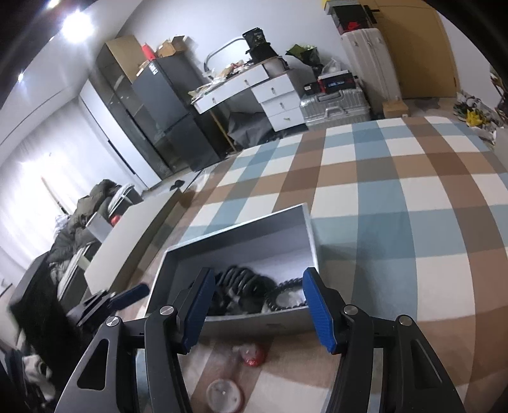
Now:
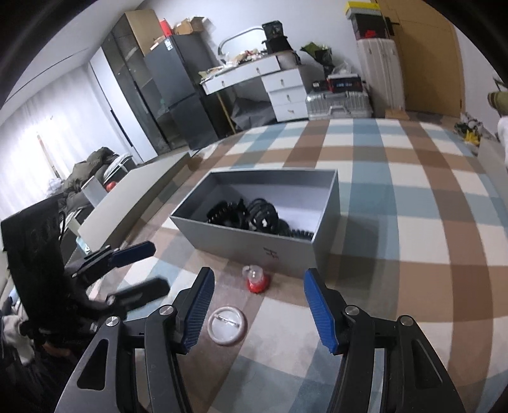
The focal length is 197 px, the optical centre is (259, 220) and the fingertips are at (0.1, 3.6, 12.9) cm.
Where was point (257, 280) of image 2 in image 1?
[252, 357]
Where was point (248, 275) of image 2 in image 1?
[241, 353]
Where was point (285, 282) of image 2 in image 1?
[284, 351]
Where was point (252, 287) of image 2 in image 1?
[247, 363]
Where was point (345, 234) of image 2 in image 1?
[354, 278]
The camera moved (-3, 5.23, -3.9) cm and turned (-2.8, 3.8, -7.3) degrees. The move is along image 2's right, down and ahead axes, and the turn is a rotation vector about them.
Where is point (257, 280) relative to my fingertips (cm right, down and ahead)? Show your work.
Same point in image 1: (252, 357)
Lens distortion: too large to triangulate
Depth by eye ≈ 18.7 cm
Right of the camera ≈ -0.2 cm
Down from the camera ≈ 5.9 cm
Offset = (right, down, depth) − fingertips = (-0.2, 5.9, 18.7) − (0.1, 3.6, 12.9) = (-0.3, 2.3, 5.8) cm
If I closed now, would that point be between the fingertips? no
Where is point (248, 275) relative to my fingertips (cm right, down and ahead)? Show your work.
Same point in image 1: (241, 353)
Lens distortion: too large to triangulate
Depth by eye ≈ 18.8 cm
Right of the camera ≈ -1.1 cm
Down from the camera ≈ 5.4 cm
Offset = (right, down, depth) − fingertips = (-1.1, 5.4, 18.8) − (0.1, 3.6, 12.9) = (-1.2, 1.8, 5.9) cm
If I closed now, would that point be between the fingertips? no
